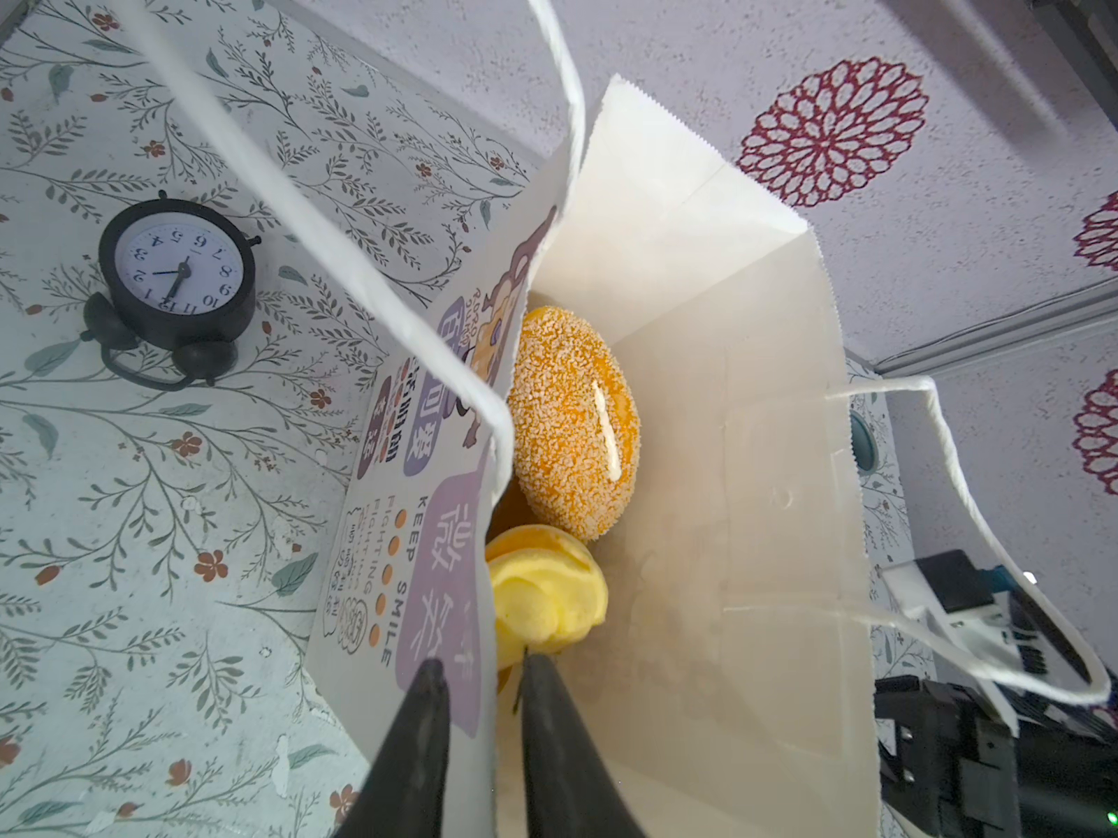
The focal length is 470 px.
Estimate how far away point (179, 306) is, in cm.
30.4
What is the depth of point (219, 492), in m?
0.311
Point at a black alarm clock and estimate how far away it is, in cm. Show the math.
Location: (175, 254)
Edges: (141, 384), (201, 204)
Size in pixels = sqrt((201 - 141)^2 + (384 - 204)^2) = 190 px
Physical size: about 12.0 cm
Distance from the camera = focal length * physical size / size in pixels = 470 * 12.0 / 190 = 29.7 cm
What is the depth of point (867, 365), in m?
0.811
